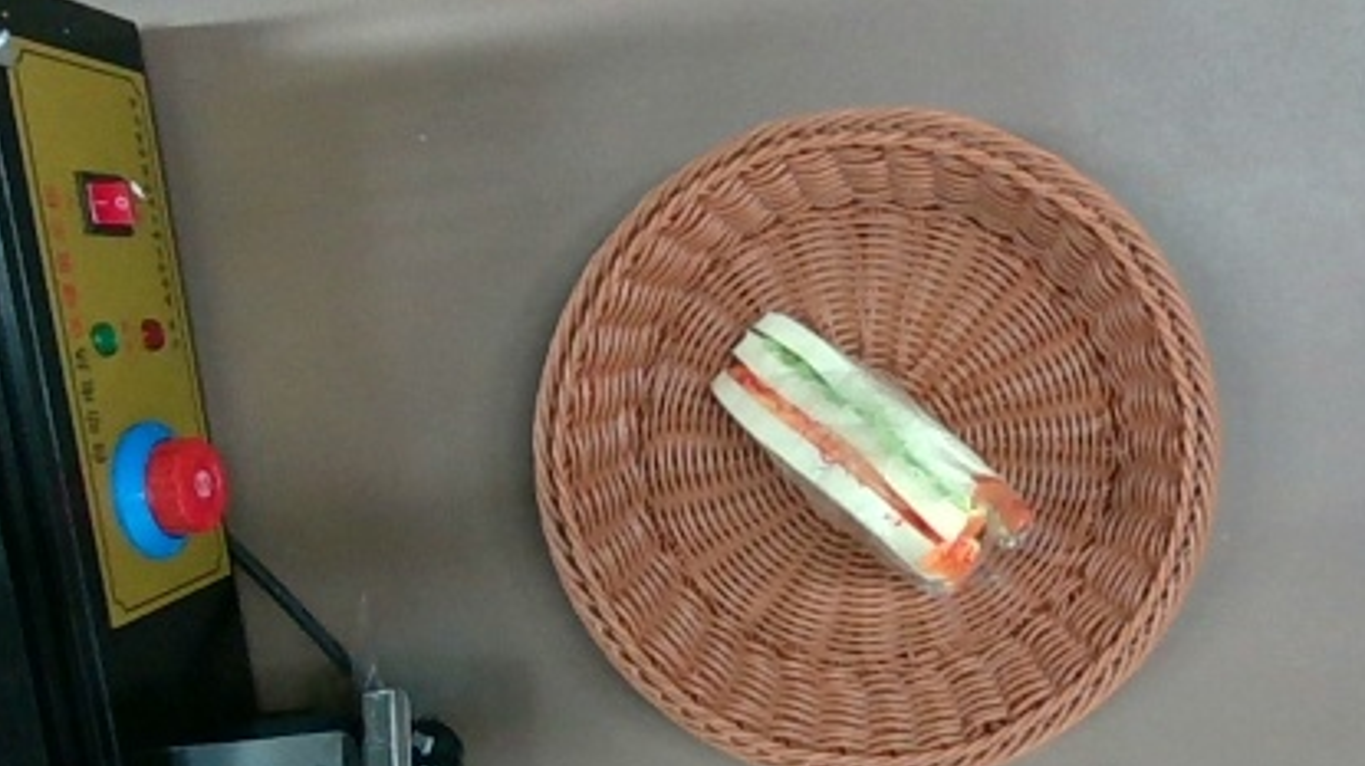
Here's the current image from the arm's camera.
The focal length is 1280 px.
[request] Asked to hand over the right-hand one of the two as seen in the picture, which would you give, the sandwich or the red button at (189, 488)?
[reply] The sandwich
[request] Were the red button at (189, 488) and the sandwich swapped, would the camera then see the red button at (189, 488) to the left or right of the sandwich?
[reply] Right
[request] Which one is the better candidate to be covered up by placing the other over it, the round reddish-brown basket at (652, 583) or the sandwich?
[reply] The sandwich
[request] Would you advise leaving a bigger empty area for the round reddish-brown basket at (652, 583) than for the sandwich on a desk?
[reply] Yes
